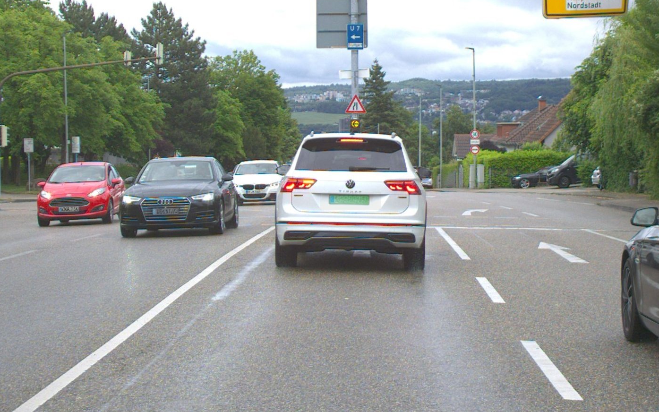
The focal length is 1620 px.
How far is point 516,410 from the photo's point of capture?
9585 millimetres

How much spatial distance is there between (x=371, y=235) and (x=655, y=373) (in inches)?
309

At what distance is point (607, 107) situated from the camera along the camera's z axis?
61605mm

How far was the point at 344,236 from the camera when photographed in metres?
18.7

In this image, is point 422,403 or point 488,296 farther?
point 488,296

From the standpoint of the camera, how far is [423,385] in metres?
10.6

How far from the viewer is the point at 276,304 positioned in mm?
15555

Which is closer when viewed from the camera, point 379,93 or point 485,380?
point 485,380

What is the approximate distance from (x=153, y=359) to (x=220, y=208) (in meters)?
17.1

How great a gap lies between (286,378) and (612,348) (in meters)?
3.12

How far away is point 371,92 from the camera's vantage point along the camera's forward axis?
62622 millimetres

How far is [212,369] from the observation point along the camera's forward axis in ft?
36.5

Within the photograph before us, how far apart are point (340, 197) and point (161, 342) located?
21.2 ft

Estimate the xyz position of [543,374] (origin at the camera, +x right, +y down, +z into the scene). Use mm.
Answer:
(1440, 1131, 10955)

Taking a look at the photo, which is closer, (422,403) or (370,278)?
(422,403)

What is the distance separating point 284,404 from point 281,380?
994mm

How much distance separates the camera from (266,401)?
9732 mm

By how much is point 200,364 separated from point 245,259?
9765 mm

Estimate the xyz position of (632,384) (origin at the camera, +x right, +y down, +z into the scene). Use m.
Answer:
(1.97, 1.16, 10.60)

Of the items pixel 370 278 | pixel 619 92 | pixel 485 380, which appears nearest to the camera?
pixel 485 380

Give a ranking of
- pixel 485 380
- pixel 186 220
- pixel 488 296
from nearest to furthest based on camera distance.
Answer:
pixel 485 380
pixel 488 296
pixel 186 220

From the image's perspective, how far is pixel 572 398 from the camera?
32.4ft

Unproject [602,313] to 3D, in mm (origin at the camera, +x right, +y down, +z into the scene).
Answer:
(2549, 996, 15150)
